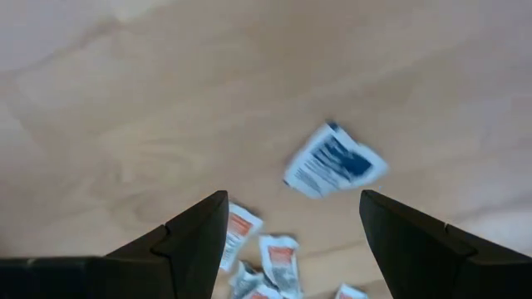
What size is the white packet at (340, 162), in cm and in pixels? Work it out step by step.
Actual size ≈ 4.7 cm
Endpoints: (311, 198), (358, 142)
Size in pixels = sqrt((358 - 311)^2 + (198 - 142)^2) = 73 px
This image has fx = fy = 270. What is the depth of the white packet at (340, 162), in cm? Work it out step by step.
Depth = focal length * actual size / size in pixels = 270 * 4.7 / 73 = 17.4 cm
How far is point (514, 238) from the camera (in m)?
0.186
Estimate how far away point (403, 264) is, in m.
0.077
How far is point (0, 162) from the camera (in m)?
0.180
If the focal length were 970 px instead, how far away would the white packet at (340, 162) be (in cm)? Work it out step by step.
Depth = focal length * actual size / size in pixels = 970 * 4.7 / 73 = 62.5 cm
